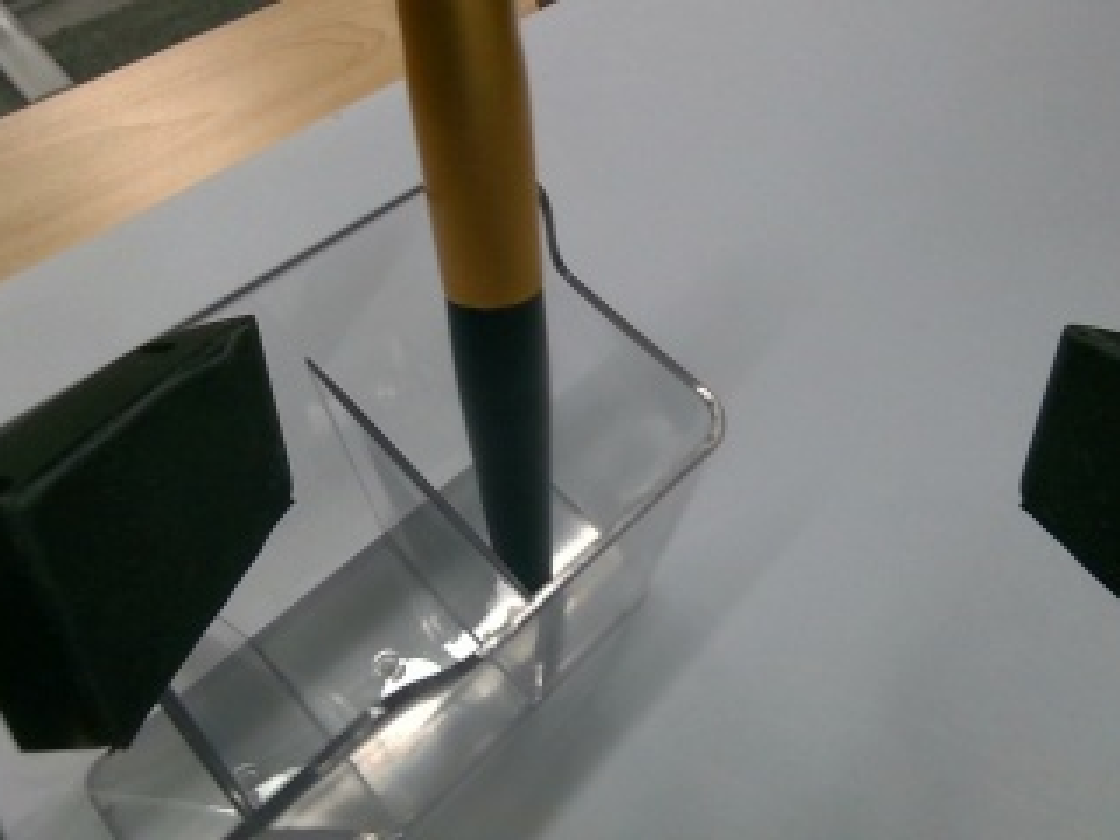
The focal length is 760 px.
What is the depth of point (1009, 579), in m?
0.208
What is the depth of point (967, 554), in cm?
21.1
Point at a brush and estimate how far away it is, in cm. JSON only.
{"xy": [498, 299], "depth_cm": 12.1}
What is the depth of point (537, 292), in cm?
12.4
